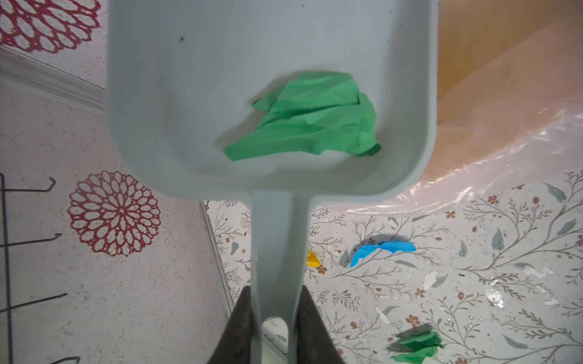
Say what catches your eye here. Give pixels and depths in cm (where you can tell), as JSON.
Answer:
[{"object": "plastic liner", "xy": [489, 142], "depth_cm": 12.1}, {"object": "dustpan", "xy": [189, 94]}]

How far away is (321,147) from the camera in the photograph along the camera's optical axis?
95mm

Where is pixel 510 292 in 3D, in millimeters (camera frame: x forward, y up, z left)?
(302, -153, -351)

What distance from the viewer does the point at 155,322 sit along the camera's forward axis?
394mm

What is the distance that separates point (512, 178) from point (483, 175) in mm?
23

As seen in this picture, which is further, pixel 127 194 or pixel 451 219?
pixel 127 194

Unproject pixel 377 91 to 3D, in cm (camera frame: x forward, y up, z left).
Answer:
(9.6, 4.0, -4.9)

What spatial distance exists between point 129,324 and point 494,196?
0.632m

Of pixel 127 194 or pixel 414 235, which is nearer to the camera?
pixel 414 235

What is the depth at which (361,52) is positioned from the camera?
9.4cm

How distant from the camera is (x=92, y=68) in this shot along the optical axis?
1.329ft

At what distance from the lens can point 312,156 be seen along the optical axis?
0.097 m

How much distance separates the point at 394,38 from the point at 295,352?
0.417 ft

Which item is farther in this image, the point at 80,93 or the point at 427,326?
the point at 80,93

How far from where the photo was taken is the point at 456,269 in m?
0.328

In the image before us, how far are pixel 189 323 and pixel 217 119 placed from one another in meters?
0.510

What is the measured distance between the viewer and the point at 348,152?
0.317 ft

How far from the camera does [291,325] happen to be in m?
0.075
